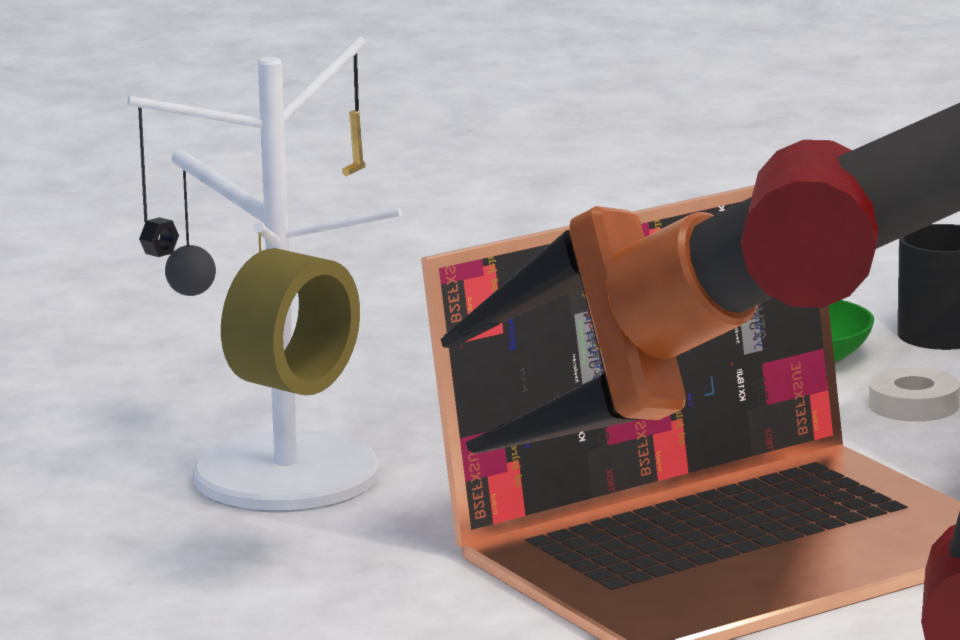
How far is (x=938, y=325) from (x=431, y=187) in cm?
64.1

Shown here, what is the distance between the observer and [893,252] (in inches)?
133.95

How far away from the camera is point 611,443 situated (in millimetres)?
2816

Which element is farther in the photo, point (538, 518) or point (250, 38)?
point (250, 38)

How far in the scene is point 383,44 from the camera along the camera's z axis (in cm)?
410.7

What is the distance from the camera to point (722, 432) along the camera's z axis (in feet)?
9.41

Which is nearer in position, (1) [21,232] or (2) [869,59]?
(1) [21,232]

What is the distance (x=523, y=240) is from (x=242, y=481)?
0.30 meters

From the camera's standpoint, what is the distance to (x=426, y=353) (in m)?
3.18

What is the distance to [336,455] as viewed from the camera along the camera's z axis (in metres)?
2.92

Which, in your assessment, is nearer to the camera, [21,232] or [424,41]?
[21,232]

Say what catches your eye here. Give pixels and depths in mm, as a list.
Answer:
- nut (152, 237): 2810 mm
- hex key (355, 145): 2908 mm

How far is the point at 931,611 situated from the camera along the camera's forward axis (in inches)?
93.07

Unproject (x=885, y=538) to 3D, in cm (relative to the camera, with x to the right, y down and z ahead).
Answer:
(29.2, 15.7, 275.0)

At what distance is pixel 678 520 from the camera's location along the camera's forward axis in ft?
9.15

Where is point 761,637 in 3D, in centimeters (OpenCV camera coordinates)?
(19.3, 21.8, 262.0)

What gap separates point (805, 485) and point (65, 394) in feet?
2.08

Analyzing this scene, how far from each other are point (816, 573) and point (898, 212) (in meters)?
0.54
